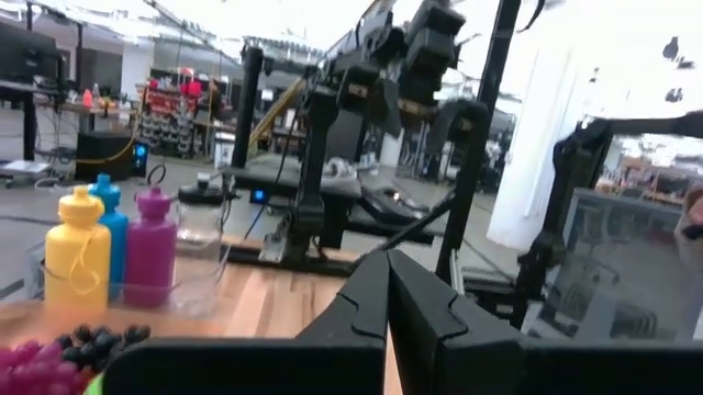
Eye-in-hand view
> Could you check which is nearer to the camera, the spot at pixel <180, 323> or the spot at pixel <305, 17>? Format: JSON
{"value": "spot at pixel <180, 323>"}
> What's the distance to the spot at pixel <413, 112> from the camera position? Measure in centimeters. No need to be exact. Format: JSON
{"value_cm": 46}
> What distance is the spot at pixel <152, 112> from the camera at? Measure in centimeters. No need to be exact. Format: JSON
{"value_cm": 497}
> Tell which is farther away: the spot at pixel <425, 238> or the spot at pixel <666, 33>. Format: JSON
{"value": "spot at pixel <666, 33>"}
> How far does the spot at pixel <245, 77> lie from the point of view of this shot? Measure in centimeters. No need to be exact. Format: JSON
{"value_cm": 116}
